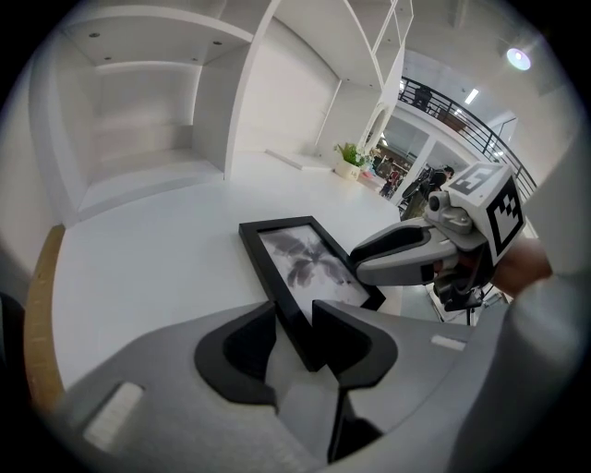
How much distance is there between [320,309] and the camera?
8.5cm

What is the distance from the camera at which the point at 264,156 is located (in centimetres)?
48.4

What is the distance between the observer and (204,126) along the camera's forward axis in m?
0.236

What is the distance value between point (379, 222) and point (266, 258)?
0.360m

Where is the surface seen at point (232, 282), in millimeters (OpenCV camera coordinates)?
(-58, 44, 119)

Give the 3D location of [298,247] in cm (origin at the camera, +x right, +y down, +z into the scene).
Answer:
(0.4, 1.4, 15.5)

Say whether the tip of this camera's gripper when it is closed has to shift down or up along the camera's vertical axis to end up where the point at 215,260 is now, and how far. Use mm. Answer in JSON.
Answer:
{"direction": "up", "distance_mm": 28}

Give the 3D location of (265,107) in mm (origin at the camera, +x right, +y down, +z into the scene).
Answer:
(-112, -483, 409)

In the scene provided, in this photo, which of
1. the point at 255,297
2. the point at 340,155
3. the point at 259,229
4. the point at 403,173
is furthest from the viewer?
the point at 403,173

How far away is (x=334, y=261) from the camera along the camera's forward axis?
0.163m

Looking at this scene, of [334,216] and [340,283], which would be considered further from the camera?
[334,216]

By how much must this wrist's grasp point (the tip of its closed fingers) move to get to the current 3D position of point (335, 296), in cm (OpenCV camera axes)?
(3.1, 0.5, 1.4)

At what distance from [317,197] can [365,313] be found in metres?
0.303

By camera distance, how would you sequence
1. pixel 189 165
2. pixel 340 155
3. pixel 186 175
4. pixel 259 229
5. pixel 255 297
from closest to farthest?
pixel 255 297, pixel 259 229, pixel 186 175, pixel 189 165, pixel 340 155

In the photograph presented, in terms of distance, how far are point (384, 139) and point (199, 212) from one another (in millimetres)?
5528

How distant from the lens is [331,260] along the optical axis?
0.537 feet

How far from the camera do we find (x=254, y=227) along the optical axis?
0.146 metres

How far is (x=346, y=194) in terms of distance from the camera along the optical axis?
44.6 cm

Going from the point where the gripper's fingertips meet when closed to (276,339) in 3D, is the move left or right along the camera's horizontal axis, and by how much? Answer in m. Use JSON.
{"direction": "left", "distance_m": 0.022}

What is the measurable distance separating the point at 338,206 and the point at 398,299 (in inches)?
9.62

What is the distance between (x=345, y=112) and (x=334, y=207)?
70.9 centimetres

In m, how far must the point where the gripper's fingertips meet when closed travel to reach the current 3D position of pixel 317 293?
0.017

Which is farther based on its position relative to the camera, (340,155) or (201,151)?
(340,155)

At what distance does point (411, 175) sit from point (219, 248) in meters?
4.656

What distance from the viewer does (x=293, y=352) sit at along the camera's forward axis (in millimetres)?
87

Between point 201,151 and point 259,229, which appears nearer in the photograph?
point 259,229

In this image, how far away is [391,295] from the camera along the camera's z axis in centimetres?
16.7
